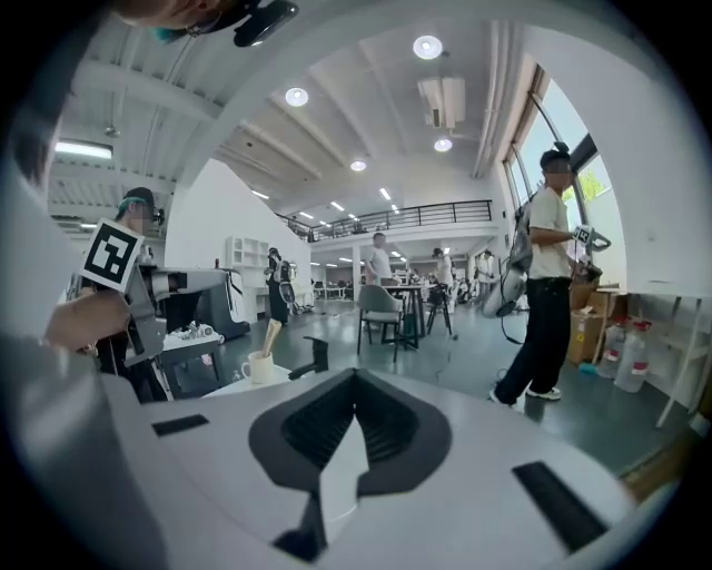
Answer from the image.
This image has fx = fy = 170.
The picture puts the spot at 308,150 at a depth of 5.79 metres.
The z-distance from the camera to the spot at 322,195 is 7.77 metres.
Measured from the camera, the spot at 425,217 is 6.02 metres away.
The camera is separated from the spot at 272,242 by 4.10 metres.
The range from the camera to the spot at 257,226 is 3.66 metres.
